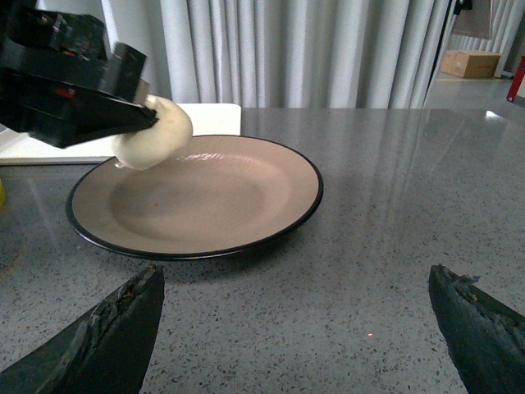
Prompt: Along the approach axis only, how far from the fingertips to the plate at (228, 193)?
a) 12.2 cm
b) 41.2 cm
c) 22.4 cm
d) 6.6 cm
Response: c

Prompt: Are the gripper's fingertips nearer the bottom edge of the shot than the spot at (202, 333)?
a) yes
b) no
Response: b

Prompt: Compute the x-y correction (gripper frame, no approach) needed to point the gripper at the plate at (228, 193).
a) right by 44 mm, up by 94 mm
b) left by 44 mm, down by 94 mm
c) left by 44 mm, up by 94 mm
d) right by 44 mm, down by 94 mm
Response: b

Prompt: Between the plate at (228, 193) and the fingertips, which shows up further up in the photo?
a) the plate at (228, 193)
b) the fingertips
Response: a

